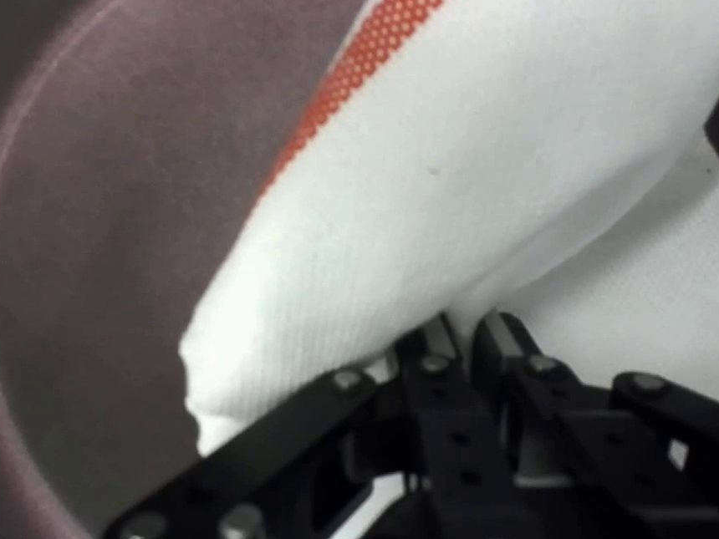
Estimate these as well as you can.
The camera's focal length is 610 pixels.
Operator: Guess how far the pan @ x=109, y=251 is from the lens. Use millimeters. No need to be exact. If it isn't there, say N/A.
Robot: 189
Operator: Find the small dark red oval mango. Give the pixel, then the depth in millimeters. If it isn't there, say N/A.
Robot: N/A
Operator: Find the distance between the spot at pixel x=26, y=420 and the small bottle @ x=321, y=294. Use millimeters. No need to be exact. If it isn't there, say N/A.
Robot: N/A
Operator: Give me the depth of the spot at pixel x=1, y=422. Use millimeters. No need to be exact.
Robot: 205
